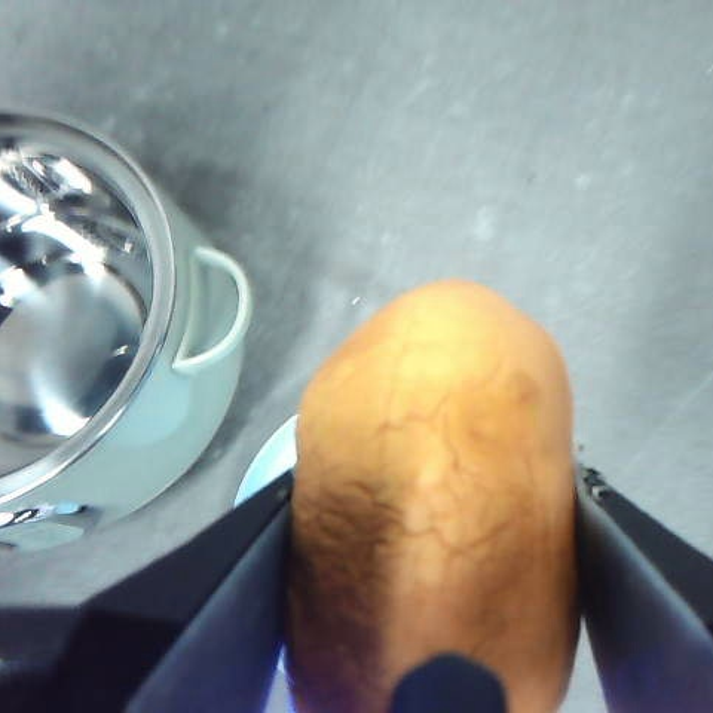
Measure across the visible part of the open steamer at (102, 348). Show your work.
Actual size ≈ 22.5 cm
Opposite edges: (102, 138), (102, 523)
Size in the image = 523 - 138 = 385 px
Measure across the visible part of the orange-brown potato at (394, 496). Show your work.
Actual size ≈ 4.7 cm
Opposite edges: (291, 496), (575, 496)
Size in the image = 575 - 291 = 284 px
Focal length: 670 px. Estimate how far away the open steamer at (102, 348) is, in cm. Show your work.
Depth = focal length * actual size / size in the image = 670 * 22.5 / 385 = 39.2 cm
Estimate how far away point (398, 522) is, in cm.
9.0
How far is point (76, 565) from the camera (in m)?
0.448
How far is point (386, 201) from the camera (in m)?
0.523
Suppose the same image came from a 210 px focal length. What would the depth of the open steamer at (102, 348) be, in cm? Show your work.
Depth = focal length * actual size / size in the image = 210 * 22.5 / 385 = 12.3 cm
